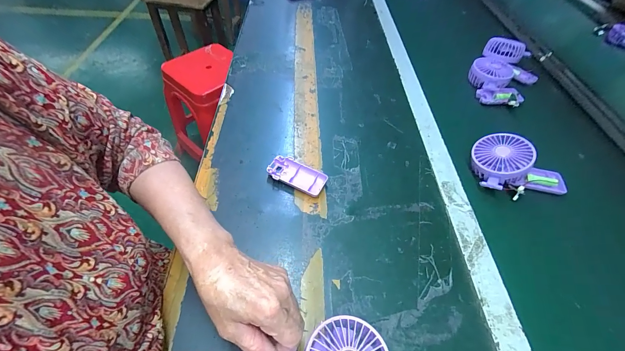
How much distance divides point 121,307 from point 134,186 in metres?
0.13

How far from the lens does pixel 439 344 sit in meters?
0.33

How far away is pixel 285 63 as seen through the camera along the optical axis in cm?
69.9

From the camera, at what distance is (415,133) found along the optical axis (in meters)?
0.56

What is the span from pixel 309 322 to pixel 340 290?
0.05 m

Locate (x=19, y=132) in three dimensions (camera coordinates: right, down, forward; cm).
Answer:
(-19.2, -2.8, 18.4)

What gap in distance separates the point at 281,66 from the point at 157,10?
4.377 feet

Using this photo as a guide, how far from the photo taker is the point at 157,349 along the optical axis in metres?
0.28

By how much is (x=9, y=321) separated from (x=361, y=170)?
16.80 inches

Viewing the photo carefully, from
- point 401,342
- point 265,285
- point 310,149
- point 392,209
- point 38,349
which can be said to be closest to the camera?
point 38,349

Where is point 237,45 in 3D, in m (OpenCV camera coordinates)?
(-0.198, -0.344, 0.746)

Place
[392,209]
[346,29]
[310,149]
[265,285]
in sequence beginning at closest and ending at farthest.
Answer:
[265,285] → [392,209] → [310,149] → [346,29]

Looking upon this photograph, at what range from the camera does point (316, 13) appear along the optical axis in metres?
0.94

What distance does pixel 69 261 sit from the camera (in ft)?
0.65

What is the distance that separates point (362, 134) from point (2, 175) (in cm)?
47.8

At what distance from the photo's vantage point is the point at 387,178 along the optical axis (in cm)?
48.3

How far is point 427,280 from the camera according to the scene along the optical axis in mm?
375

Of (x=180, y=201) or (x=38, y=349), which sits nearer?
(x=38, y=349)

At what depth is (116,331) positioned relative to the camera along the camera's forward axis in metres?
0.23

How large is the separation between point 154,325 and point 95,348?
75 mm

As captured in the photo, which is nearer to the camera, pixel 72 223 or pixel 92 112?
pixel 72 223

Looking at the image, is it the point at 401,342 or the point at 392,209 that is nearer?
the point at 401,342

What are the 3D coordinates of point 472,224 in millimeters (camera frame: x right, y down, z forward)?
(242, 73, 424)
